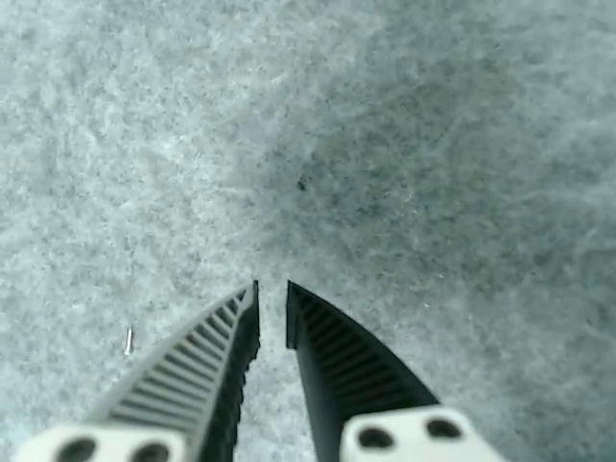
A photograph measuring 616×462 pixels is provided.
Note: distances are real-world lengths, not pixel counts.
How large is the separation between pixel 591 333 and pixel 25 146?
172 millimetres

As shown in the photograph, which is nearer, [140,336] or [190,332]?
[190,332]

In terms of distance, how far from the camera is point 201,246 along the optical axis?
13.1cm

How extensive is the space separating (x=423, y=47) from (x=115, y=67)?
0.09m

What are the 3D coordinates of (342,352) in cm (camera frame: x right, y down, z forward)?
(1.0, 2.7, 9.6)

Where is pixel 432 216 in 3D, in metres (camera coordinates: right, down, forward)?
(0.036, -0.003, 0.117)

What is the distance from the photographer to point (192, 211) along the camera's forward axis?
0.13 meters

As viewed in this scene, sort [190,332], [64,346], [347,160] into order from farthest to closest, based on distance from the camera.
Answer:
[64,346] > [347,160] > [190,332]

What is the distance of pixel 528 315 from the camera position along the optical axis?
0.12 meters

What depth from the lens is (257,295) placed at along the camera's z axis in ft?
0.39

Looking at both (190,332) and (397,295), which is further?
(397,295)

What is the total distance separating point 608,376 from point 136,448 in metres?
0.12

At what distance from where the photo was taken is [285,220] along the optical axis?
0.12 m

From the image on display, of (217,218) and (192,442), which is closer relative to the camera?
(192,442)

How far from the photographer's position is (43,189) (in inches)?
5.46

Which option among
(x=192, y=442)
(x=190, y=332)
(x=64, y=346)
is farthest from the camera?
(x=64, y=346)

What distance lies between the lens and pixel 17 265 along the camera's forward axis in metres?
0.14

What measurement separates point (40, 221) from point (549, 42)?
153 millimetres

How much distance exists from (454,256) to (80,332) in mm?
119

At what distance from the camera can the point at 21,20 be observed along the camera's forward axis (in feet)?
0.43

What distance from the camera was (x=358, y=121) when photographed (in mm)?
118

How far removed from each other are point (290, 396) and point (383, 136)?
0.263 ft

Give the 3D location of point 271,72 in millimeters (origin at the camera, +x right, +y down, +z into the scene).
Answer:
(-7, -42, 120)
